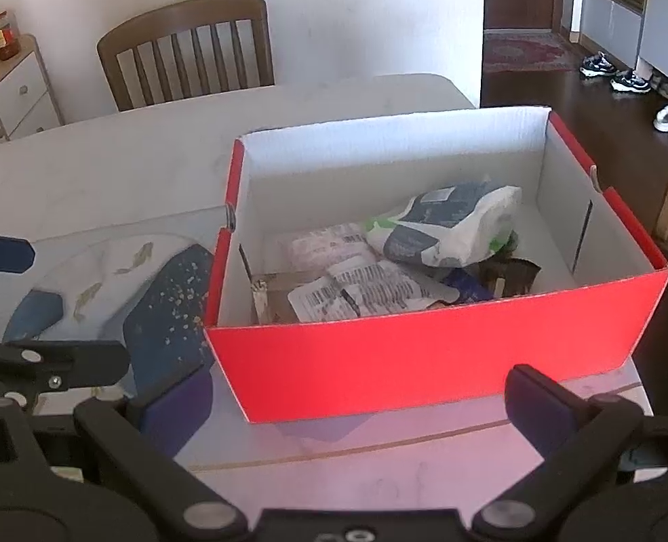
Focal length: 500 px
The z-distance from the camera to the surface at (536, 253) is 42.4 cm.
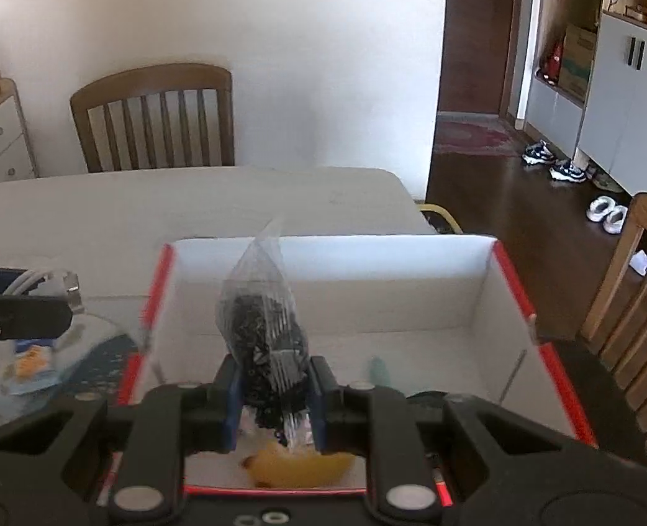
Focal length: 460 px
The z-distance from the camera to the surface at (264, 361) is 12.9 cm.
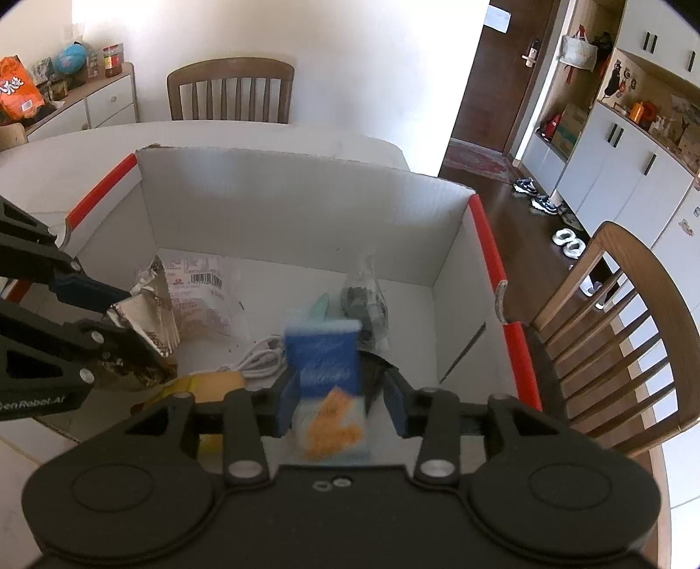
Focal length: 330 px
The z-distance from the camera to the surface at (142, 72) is 86.2 cm.
